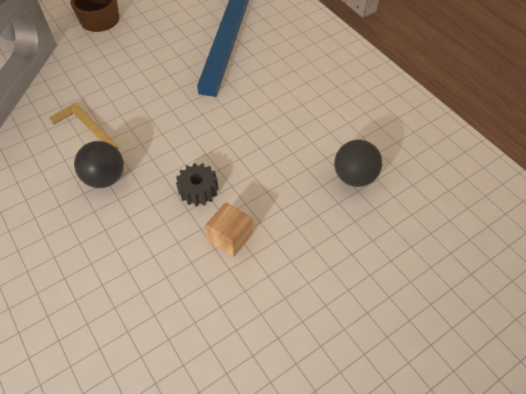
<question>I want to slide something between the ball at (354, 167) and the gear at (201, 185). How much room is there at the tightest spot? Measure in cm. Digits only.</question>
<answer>11</answer>
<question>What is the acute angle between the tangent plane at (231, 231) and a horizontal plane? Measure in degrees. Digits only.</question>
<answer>0</answer>
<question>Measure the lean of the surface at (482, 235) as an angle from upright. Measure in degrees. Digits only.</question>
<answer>90</answer>
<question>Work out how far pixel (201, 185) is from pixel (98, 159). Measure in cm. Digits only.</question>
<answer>9</answer>
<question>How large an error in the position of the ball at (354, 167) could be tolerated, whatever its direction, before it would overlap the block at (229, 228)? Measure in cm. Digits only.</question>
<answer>9</answer>
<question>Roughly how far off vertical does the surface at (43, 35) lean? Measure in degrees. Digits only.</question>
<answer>0</answer>
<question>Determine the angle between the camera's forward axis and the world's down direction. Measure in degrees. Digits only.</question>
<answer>33</answer>
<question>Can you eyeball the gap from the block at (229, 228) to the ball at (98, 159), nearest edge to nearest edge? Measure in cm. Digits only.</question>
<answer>10</answer>
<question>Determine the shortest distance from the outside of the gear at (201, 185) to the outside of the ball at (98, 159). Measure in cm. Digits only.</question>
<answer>5</answer>
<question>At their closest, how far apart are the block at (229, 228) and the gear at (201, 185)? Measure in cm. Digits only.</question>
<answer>2</answer>
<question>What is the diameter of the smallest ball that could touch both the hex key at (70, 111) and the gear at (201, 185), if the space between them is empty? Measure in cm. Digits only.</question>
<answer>7</answer>
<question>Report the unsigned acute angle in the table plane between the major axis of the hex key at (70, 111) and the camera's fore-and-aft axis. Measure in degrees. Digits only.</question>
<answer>43</answer>
